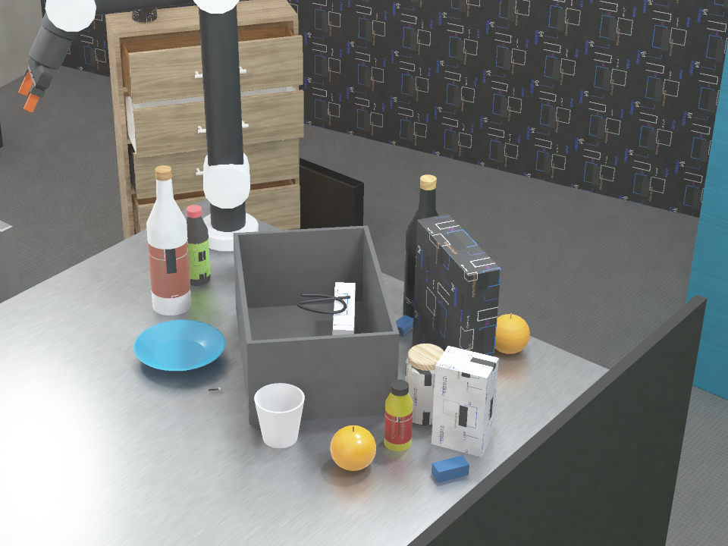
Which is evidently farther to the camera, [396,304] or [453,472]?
[396,304]

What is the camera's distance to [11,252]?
13.794 ft

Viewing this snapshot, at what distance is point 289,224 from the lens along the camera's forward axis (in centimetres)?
442.6

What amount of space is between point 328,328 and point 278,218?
1.732 meters

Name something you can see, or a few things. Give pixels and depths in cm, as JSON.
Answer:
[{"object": "box", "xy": [464, 400], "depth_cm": 233.5}, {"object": "cup", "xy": [279, 413], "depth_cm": 233.8}]

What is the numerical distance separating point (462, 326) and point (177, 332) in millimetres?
594

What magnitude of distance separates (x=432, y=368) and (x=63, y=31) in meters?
1.005

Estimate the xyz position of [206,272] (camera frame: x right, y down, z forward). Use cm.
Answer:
(-31.8, -0.1, 283.2)

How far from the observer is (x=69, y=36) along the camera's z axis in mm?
2743

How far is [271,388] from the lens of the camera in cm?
240.6

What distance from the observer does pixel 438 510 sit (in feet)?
7.419

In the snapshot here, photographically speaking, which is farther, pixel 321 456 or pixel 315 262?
pixel 315 262

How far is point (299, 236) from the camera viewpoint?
2.695 meters

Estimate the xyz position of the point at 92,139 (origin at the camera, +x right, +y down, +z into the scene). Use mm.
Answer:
(-1044, -514, 5389)

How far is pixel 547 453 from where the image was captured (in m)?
2.096

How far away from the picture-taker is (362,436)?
2315mm

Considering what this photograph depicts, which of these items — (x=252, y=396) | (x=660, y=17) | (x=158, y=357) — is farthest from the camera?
(x=660, y=17)

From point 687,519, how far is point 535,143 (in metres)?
1.894
